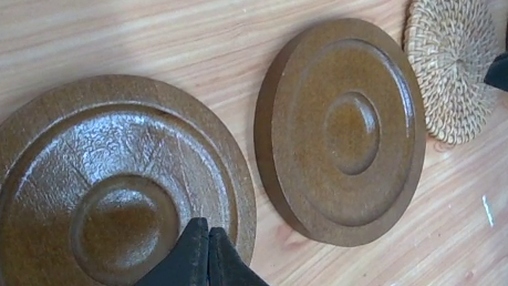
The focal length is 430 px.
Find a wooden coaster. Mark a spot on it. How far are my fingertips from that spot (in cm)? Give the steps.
Where the fingertips would meet: at (207, 230), depth ≈ 14.9 cm
Wooden coaster: at (339, 120), depth ≈ 20.8 cm
Ahead = object depth − fingertip depth = 20.8 − 14.9 = 5.9 cm
Right of the fingertips ≈ 6.3 cm
Down from the fingertips ≈ -4.6 cm
Total distance = √(ahead² + right² + down²) = √(5.9² + 6.3² + (-4.6)²) = 9.8 cm
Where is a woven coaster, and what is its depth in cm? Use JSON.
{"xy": [452, 48], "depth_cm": 25.7}
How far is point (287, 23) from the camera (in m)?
0.197
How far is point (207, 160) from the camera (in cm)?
16.9
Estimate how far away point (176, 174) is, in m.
0.163
